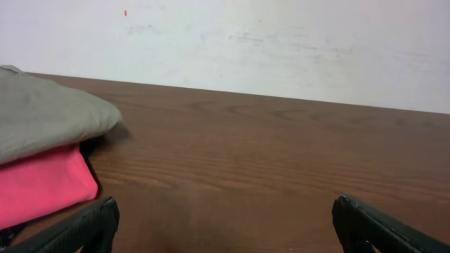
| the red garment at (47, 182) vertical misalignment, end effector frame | Down by 10 centimetres. |
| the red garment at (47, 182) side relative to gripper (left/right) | Left. |
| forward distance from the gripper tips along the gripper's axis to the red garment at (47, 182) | 13 centimetres. |
